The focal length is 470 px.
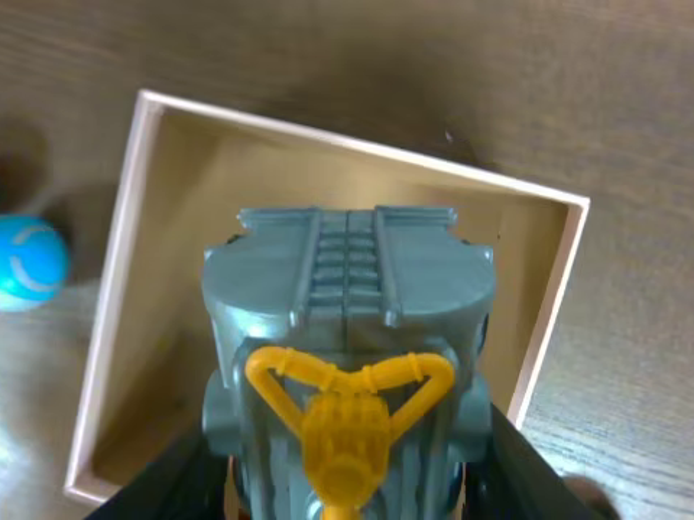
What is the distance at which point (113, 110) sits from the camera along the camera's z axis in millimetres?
296

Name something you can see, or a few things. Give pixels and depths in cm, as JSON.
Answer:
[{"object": "grey toy truck", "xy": [346, 312], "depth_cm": 6.6}]

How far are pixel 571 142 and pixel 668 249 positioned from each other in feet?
0.285

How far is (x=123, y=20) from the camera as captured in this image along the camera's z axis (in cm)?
29.1

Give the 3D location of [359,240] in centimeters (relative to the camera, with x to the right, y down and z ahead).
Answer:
(0.2, -0.3, 8.4)

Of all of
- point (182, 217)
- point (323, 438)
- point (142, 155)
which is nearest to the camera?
point (323, 438)

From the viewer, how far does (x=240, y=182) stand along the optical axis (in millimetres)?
293

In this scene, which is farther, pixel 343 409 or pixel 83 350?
pixel 83 350

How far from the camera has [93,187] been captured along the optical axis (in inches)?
11.85

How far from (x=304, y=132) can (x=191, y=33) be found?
0.151 metres

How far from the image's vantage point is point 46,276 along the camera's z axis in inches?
10.77

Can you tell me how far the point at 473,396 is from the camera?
0.242 feet

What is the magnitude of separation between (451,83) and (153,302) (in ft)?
0.706

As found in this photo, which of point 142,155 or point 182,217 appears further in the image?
point 182,217

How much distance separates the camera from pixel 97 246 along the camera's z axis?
304mm

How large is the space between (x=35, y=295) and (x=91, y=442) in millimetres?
109

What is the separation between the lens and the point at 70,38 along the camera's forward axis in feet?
0.963

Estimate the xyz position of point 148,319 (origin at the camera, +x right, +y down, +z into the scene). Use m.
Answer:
(-0.107, 0.032, 0.247)
